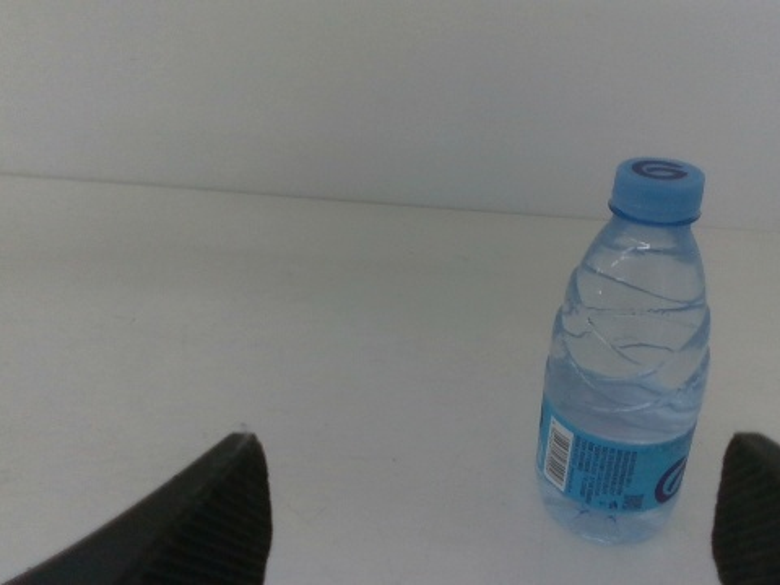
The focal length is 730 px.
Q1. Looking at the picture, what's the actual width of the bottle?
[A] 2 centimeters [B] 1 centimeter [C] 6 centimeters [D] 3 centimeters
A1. [C]

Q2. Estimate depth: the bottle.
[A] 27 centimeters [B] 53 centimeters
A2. [A]

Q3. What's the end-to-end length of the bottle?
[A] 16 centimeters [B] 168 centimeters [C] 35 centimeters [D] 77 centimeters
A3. [A]

